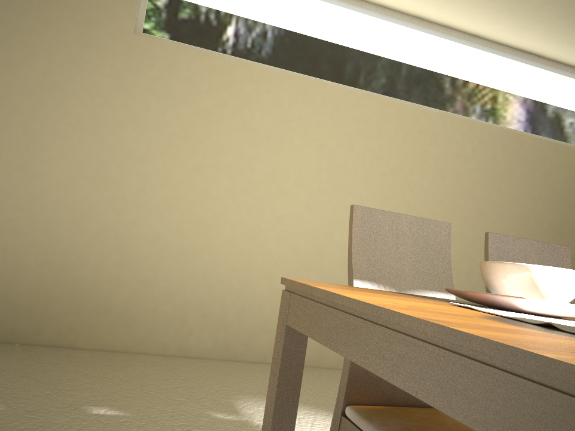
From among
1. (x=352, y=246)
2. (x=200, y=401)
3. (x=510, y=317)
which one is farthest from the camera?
(x=200, y=401)

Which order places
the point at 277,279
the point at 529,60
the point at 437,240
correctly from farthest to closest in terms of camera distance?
the point at 529,60, the point at 277,279, the point at 437,240

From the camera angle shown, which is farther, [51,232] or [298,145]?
[298,145]

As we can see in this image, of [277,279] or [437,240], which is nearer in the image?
[437,240]

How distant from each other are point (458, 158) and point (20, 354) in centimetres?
362

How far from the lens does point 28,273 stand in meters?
3.46

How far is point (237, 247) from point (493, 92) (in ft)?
9.06

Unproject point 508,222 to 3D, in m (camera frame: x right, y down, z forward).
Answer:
(1.95, 0.06, 4.69)

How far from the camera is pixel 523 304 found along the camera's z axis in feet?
3.60

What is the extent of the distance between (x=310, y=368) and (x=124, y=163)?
2047mm

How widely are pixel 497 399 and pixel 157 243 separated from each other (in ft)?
11.1

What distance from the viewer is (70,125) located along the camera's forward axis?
140 inches

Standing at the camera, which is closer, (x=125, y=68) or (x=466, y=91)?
(x=125, y=68)

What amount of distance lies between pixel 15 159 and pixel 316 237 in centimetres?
218

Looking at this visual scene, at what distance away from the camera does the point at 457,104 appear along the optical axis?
15.4ft

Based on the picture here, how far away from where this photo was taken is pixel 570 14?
4.12m

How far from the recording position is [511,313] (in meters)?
1.10

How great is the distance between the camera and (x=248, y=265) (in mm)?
3935

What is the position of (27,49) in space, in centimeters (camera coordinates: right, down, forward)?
(-172, -110, 349)

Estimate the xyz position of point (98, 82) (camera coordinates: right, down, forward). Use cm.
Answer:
(-129, -91, 362)

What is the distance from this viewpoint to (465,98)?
15.4 ft

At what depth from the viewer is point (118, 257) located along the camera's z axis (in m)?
3.65

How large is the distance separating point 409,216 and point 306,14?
309 cm
